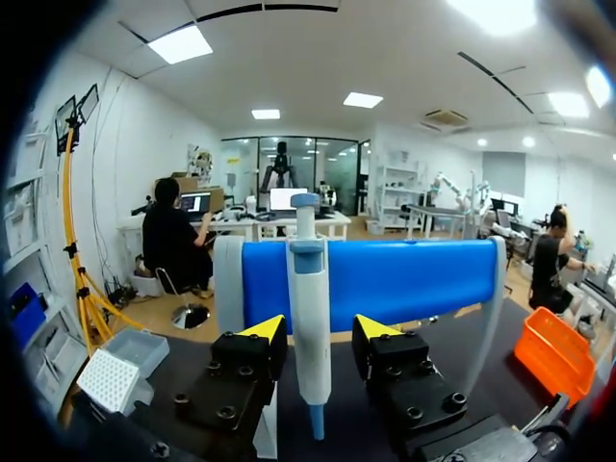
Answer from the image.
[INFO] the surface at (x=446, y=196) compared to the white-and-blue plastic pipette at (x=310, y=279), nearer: the white-and-blue plastic pipette at (x=310, y=279)
